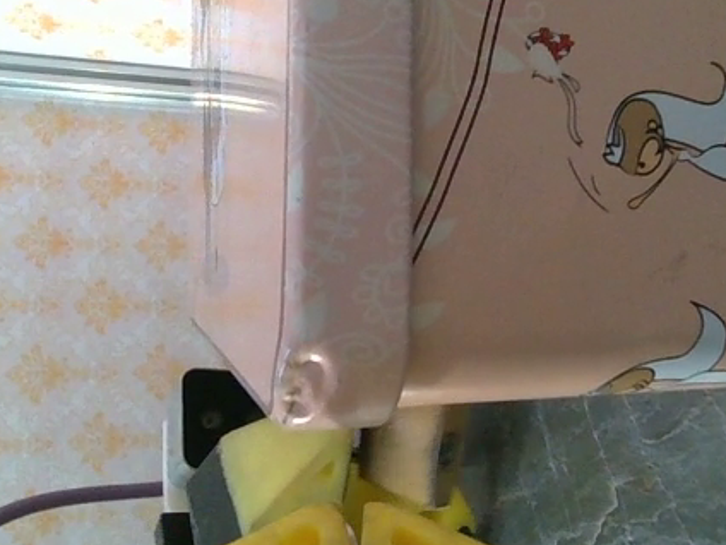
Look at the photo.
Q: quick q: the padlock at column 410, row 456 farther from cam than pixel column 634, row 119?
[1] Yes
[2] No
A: 1
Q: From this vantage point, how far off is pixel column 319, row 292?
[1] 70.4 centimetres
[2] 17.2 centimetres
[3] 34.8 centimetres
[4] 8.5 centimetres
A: 4
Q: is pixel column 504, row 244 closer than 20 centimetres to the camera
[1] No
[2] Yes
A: 2
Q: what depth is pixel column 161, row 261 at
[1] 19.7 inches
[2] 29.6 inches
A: 2
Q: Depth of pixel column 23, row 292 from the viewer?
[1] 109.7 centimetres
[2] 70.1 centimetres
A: 2
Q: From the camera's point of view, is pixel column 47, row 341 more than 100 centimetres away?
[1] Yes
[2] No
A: 2
